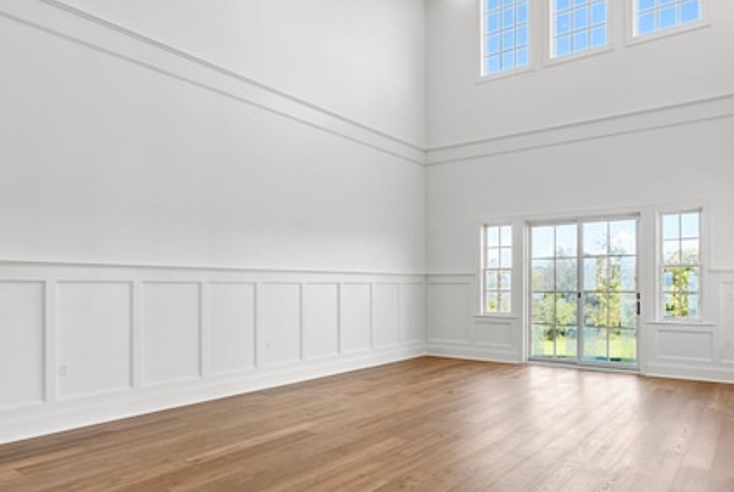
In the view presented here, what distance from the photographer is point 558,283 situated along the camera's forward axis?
7.33 m

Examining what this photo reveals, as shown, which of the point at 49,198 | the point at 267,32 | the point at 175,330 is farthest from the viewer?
the point at 267,32

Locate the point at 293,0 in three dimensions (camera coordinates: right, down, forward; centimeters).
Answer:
(-84, -278, 635)

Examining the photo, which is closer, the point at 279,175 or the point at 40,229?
the point at 40,229

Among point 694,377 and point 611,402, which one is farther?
point 694,377

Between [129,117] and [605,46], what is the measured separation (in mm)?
5891

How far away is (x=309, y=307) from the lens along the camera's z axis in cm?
619

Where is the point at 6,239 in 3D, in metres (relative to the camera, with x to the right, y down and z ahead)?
(-2.52, -0.04, 3.72)

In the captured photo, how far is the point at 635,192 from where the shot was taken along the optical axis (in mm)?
6731

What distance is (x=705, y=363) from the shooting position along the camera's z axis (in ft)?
20.0

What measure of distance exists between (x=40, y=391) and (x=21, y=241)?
1.09m

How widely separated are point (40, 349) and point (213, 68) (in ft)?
9.86

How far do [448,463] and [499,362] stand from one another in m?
4.55

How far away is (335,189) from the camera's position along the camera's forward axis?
676cm

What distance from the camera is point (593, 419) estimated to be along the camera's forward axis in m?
4.23

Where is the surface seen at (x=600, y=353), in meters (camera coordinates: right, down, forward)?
(3.00, 1.39, 6.88)

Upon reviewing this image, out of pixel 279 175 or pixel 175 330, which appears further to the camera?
pixel 279 175

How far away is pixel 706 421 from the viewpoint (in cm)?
421

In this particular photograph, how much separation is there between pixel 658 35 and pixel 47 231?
22.9ft

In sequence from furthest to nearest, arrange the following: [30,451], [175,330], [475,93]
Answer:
[475,93], [175,330], [30,451]

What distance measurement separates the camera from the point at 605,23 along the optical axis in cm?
726

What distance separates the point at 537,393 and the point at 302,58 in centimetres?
452

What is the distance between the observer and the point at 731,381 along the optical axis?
5.92 meters
